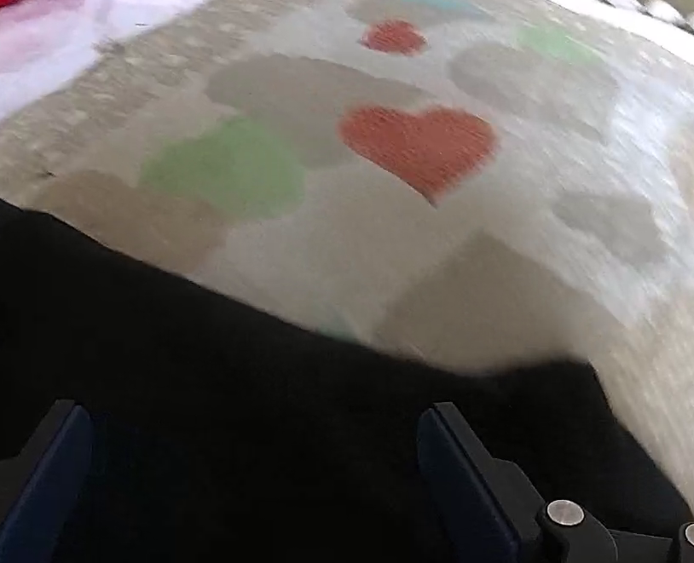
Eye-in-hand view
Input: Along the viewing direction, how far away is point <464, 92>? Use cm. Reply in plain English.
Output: Point <464, 92> is at a depth of 33.6cm.
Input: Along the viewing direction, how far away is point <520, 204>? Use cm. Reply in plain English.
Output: Point <520, 204> is at a depth of 26.7cm.
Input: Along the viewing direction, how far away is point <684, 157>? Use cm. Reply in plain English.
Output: Point <684, 157> is at a depth of 29.9cm.
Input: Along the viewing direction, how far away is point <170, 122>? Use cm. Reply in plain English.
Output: Point <170, 122> is at a depth of 31.6cm.
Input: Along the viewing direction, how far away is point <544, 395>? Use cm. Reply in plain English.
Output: Point <544, 395> is at a depth of 17.0cm.
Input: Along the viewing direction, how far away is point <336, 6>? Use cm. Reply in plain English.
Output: Point <336, 6> is at a depth of 41.6cm.
